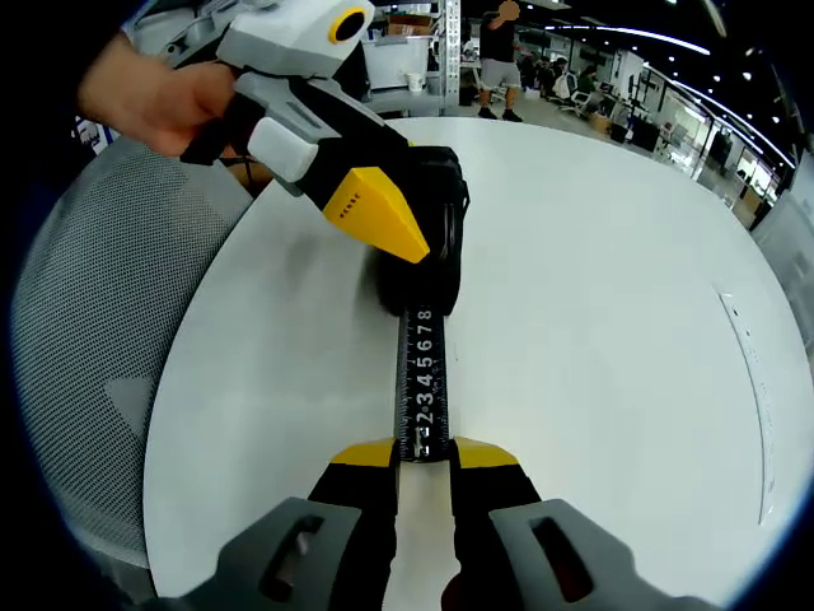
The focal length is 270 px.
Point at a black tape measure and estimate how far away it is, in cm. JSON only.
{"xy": [422, 419], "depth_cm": 11.7}
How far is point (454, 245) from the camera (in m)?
0.13
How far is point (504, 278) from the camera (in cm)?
18.6
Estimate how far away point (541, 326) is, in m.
0.16
